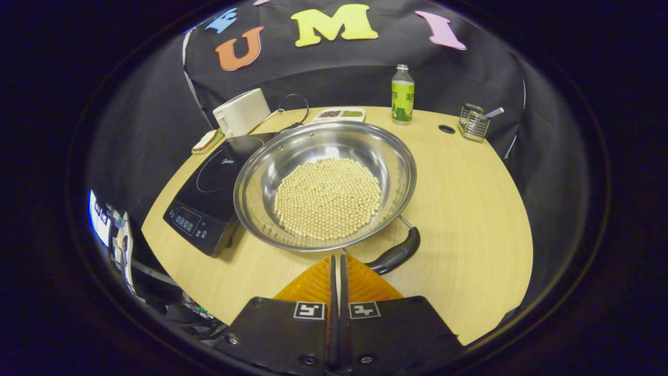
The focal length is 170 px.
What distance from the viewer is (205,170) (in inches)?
12.93

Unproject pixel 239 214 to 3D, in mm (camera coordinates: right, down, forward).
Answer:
(-127, 33, 197)

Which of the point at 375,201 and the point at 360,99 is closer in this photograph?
the point at 375,201

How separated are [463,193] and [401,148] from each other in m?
0.158

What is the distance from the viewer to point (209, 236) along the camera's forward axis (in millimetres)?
200

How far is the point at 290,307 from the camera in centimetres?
6.3

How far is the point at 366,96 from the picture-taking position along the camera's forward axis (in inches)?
25.11

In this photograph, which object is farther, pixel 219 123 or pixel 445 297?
pixel 219 123

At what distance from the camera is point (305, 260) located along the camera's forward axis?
0.719 ft

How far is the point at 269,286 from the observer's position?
19.3 cm

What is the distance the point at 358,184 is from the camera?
273 millimetres

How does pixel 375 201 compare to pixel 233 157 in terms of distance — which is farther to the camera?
pixel 233 157

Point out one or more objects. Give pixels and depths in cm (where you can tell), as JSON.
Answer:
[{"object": "steel pot", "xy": [324, 185], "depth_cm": 28.1}, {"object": "white toaster", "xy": [241, 111], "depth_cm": 46.5}, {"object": "wooden table", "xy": [469, 209], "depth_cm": 22.0}, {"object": "wire holder", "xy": [474, 121]}, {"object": "black induction cooktop", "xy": [209, 201], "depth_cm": 25.2}, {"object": "green-labelled bottle", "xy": [403, 94], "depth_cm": 35.0}]

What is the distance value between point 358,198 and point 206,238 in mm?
256

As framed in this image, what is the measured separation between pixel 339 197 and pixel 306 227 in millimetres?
74

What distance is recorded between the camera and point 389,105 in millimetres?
648

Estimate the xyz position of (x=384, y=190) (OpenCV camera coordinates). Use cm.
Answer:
(7.7, -0.3, 25.3)

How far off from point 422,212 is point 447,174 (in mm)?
124
